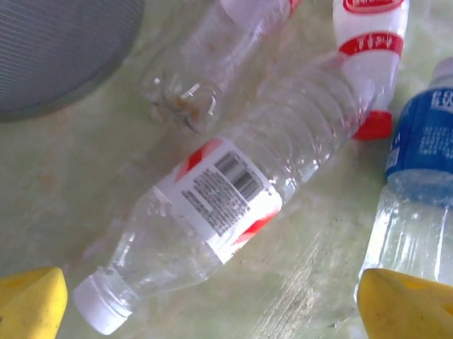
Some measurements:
Question: Horizontal position check: is the red-white barcode label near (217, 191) right or left of the blue-labelled bottle near (417, 238) in the image?
Answer: left

Question: Would moving right or moving left take the gripper away from the red-white bottle near (371, 1)?
Answer: left

Question: Image question: is the blue-labelled bottle near (417, 238) up or down from the red-white bottle near (371, 1)?
Answer: down

Question: To reach the red-white barcode label, which is stationary, would the blue-labelled bottle near (417, 238) move closer to the camera or farther from the camera?
Answer: closer

Question: would the gripper's fingertips end up short of the red-white bottle near (371, 1) after going 100 mm forward? Answer yes or no.
Answer: Yes

